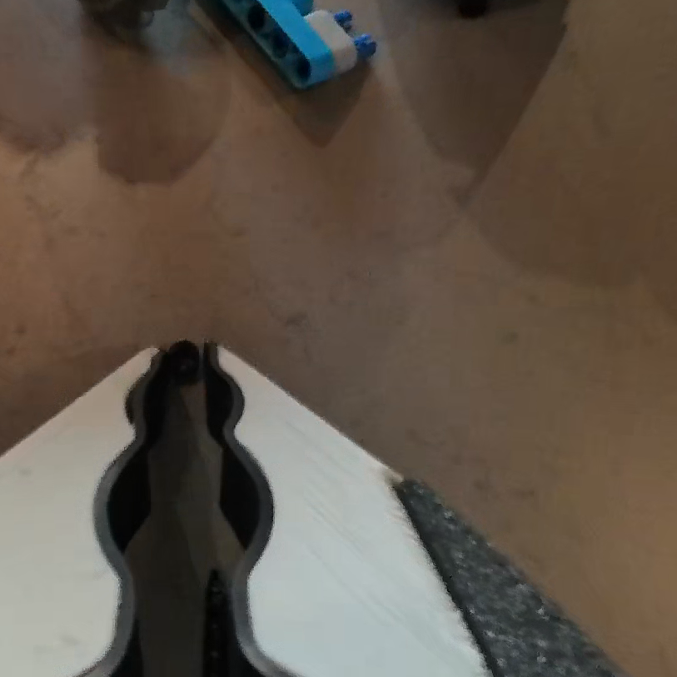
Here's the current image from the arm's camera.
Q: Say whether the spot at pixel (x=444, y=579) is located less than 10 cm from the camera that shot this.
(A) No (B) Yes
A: B
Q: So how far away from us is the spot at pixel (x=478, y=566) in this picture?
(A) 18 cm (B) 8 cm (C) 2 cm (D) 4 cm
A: B
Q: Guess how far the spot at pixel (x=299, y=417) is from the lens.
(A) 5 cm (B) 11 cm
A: B
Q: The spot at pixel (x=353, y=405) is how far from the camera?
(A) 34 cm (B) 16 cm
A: B
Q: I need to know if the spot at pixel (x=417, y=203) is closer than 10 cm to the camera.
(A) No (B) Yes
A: A
